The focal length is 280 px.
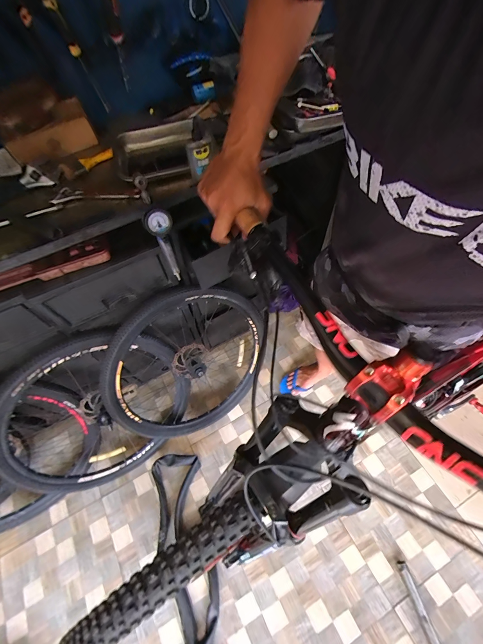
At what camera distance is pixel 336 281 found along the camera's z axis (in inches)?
22.75

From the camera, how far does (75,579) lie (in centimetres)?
102.2

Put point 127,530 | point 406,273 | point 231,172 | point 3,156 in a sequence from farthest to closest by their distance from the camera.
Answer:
point 127,530 → point 3,156 → point 231,172 → point 406,273

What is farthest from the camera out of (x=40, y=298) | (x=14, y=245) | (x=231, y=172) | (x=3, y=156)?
(x=3, y=156)

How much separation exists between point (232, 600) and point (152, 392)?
2.714ft

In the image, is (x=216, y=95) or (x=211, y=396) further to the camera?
(x=211, y=396)

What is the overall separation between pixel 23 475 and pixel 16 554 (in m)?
0.462

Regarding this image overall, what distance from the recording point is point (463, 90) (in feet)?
0.475

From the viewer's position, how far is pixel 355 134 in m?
0.232

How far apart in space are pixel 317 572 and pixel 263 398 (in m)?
0.638

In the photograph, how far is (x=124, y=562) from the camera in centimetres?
103.7

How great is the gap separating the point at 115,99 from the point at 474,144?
3.204 feet

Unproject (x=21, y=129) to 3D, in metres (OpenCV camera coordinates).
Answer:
(-0.550, -0.481, 0.698)

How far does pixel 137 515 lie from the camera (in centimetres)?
110.8

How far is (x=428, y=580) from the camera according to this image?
97.5 cm

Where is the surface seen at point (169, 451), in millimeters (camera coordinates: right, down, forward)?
(-310, 556, 1199)

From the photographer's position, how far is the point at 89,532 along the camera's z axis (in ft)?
3.573

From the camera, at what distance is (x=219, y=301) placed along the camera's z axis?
0.987m

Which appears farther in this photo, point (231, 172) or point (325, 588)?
point (325, 588)

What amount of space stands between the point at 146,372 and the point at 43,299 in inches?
25.87

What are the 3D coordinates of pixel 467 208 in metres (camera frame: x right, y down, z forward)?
(0.155, -0.078, 0.192)

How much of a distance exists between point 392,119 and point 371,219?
10.3 centimetres

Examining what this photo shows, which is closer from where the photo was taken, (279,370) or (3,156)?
(3,156)
